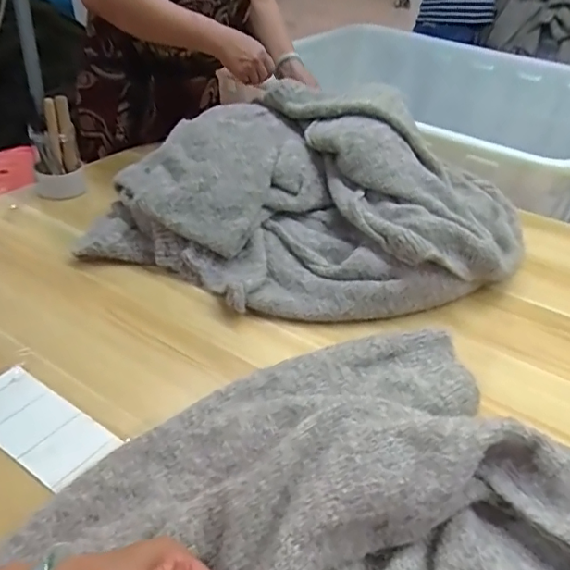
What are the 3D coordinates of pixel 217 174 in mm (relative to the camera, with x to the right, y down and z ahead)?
(-100, -164, 783)

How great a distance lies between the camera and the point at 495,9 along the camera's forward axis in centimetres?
191.0

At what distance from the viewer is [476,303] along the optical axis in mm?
757

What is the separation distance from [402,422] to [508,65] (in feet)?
4.810

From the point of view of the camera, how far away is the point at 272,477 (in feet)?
1.412

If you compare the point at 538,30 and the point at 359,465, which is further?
the point at 538,30

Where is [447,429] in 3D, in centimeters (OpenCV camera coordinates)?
(14.3, 12.7, 46.3)

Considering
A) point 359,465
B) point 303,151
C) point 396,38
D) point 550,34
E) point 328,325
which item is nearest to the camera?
point 359,465

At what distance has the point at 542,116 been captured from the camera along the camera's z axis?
1574 mm

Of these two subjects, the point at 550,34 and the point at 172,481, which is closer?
the point at 172,481

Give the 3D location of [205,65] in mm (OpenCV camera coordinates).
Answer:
(-150, -418, 1001)

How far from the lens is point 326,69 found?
1.577 m

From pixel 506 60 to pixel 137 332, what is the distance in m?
1.446

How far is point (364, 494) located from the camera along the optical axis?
16.43 inches

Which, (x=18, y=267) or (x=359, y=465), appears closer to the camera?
(x=359, y=465)

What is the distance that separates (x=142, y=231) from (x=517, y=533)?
0.593 metres

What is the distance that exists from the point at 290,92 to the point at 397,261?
1.283 ft

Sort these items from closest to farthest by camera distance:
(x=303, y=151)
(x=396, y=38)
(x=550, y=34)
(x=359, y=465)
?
(x=359, y=465) < (x=303, y=151) < (x=396, y=38) < (x=550, y=34)

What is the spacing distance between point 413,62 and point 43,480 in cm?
154.7

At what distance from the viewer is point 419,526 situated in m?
0.436

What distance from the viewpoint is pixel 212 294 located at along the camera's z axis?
72.8 centimetres

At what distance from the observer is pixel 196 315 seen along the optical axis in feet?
2.262

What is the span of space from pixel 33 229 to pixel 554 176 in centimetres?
89.7
